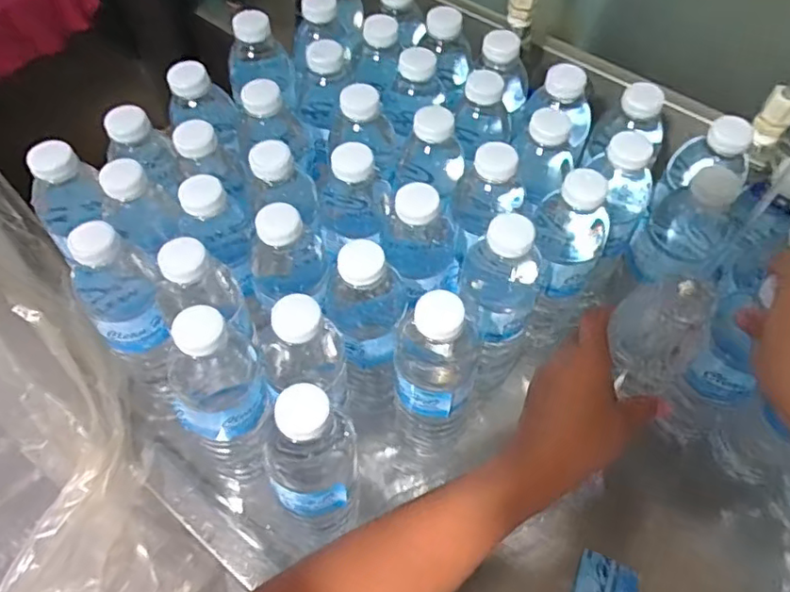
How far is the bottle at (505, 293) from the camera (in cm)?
48.2
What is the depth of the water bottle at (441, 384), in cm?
46.2
